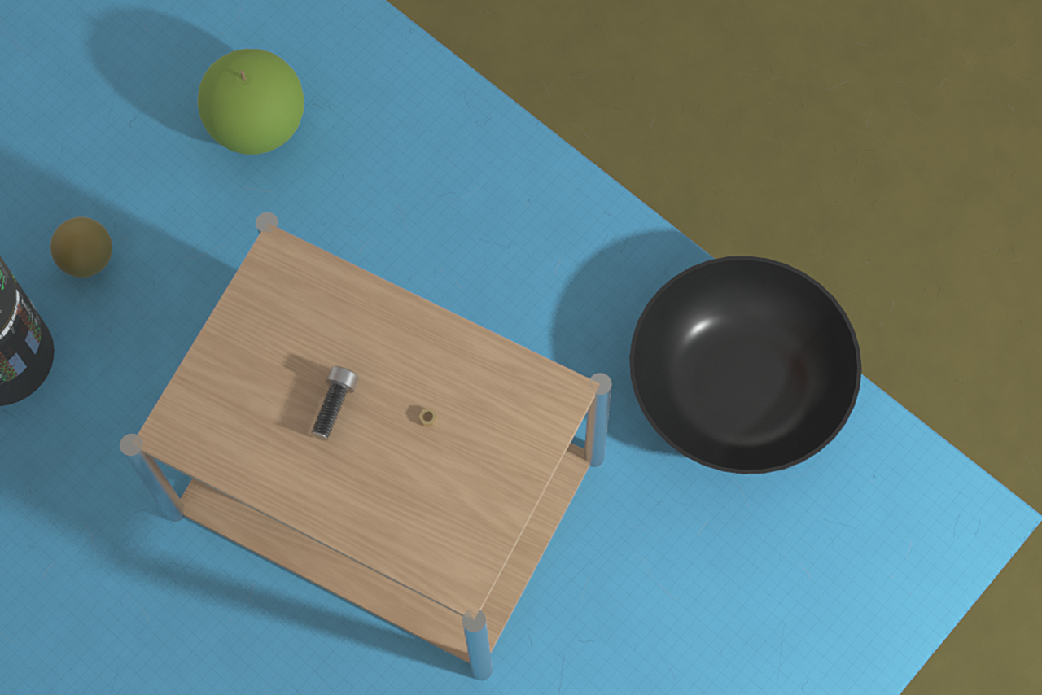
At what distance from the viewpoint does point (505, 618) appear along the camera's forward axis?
1.335 m

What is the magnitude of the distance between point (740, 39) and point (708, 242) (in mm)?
251

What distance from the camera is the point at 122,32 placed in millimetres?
1496

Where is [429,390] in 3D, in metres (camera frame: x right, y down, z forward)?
(-0.056, 0.026, 1.233)

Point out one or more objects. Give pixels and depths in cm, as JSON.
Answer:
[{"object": "nut", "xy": [425, 413], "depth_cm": 122.4}, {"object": "bolt", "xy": [334, 399], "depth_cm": 121.6}]

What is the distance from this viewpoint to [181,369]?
1.239 metres

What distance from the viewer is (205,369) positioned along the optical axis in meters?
1.239

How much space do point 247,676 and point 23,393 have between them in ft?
0.838

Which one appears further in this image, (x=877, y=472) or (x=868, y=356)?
(x=868, y=356)

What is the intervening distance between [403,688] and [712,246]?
94.3cm

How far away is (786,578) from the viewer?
1349 mm

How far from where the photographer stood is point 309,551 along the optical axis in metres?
1.353

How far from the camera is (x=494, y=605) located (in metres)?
1.339

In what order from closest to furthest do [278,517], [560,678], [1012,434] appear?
[278,517] → [560,678] → [1012,434]

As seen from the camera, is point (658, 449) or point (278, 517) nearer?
point (278, 517)

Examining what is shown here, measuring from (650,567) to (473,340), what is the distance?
22.1cm

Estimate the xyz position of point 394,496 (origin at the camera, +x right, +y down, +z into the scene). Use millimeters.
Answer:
(-76, 90, 1210)

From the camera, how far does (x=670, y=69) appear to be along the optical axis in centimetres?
223.5
